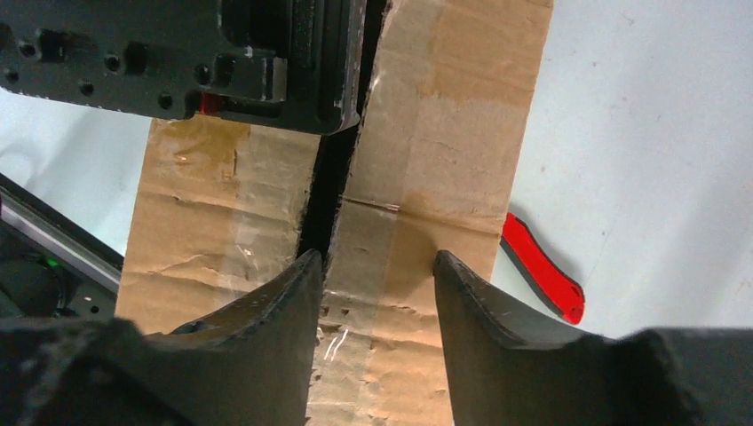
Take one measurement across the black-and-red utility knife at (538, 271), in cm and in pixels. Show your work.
Physical span ~ 3.2 cm
Endpoints: (527, 281), (551, 261)
Span in the image = sqrt((551 - 527)**2 + (281 - 261)**2) = 31 px
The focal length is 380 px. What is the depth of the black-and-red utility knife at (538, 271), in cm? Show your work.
Distance = focal length * physical span / span in the image = 380 * 3.2 / 31 = 39.2 cm
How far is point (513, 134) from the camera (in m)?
0.159
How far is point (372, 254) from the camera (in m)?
0.146
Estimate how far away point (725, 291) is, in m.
0.472
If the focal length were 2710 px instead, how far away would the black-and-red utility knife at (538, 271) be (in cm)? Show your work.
Distance = focal length * physical span / span in the image = 2710 * 3.2 / 31 = 279.7 cm
